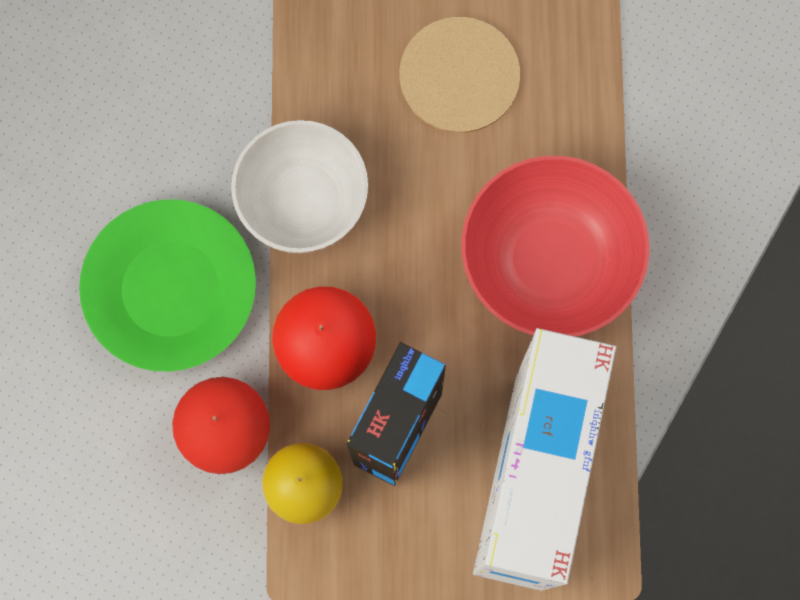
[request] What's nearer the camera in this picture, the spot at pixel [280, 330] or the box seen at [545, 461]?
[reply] the box seen at [545, 461]
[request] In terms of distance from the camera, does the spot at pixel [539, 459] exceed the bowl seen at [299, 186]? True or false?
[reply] false
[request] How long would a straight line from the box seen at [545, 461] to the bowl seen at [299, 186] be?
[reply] 37.4 cm
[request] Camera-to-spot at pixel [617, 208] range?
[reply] 126.1 cm
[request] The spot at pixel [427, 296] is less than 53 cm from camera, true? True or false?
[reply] false
